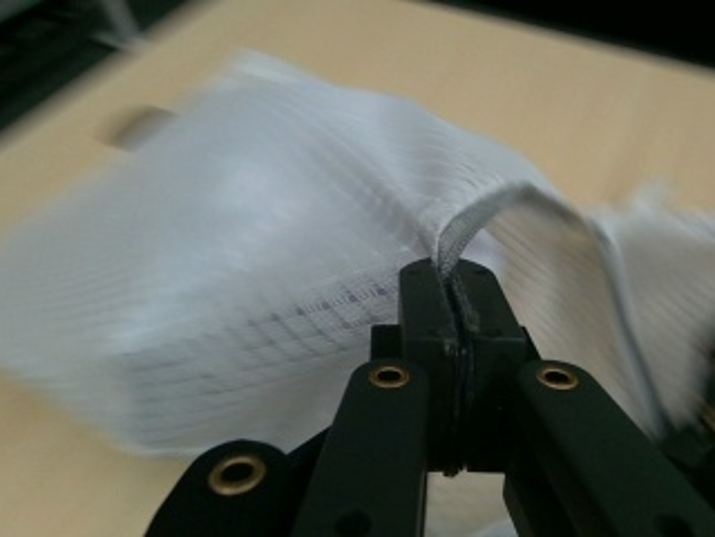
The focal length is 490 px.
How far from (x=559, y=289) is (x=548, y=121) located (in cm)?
14.9

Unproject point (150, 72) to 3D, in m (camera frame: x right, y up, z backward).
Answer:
(-0.174, 0.166, -0.427)

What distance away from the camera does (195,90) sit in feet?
1.33

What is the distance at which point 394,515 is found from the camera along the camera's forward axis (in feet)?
0.16

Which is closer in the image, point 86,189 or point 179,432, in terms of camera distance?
point 179,432

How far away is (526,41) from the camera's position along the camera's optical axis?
0.40 m

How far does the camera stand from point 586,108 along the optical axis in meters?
0.35

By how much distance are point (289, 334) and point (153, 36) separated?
38.7 centimetres

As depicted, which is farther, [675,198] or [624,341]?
[675,198]

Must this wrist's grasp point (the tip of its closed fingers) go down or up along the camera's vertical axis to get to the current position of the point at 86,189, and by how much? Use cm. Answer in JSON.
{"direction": "up", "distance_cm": 6.1}

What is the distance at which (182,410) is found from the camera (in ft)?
0.72

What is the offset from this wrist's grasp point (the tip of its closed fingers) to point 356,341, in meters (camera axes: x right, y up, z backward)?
(-0.020, -0.021, -0.081)

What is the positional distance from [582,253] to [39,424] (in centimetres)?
30.0

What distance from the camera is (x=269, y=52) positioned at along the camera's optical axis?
42.7 cm

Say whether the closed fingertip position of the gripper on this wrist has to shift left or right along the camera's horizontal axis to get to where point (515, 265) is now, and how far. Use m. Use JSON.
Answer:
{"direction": "right", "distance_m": 0.069}

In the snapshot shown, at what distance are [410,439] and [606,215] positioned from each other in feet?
0.90

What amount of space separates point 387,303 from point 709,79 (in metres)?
0.35

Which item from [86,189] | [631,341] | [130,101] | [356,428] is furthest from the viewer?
[130,101]

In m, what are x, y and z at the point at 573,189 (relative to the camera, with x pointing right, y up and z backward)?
(0.142, 0.052, -0.307)

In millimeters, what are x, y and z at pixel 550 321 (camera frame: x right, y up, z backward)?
(104, -28, -253)

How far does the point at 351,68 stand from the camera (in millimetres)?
403

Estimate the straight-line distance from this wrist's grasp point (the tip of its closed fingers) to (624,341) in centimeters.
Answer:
17.6

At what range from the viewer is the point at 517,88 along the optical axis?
0.37 meters

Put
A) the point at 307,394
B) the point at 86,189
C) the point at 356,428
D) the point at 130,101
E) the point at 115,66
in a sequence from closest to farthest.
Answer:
1. the point at 356,428
2. the point at 307,394
3. the point at 86,189
4. the point at 130,101
5. the point at 115,66

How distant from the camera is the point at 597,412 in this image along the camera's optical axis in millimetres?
63

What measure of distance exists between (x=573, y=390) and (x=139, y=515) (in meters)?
0.22

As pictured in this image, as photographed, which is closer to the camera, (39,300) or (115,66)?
(39,300)
